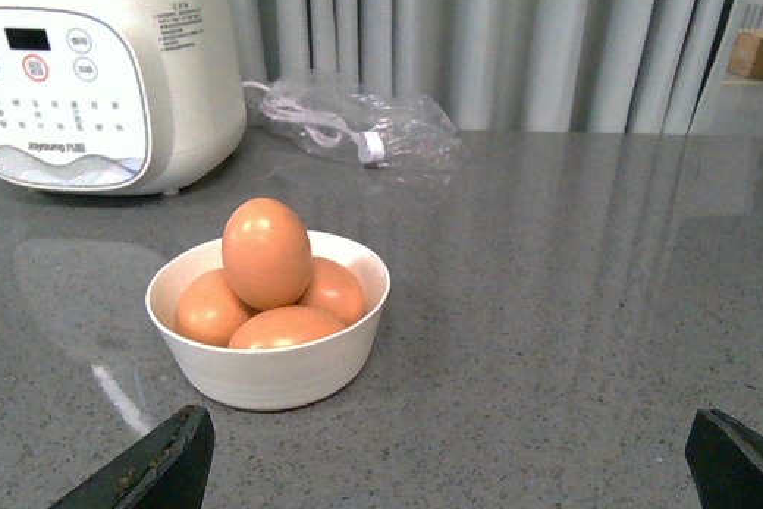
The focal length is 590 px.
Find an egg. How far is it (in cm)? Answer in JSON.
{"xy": [266, 242], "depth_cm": 26.7}
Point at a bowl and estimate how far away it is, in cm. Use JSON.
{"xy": [285, 377], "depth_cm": 25.7}
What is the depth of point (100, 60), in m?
0.41
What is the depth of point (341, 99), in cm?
63.7
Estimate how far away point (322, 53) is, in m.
0.68
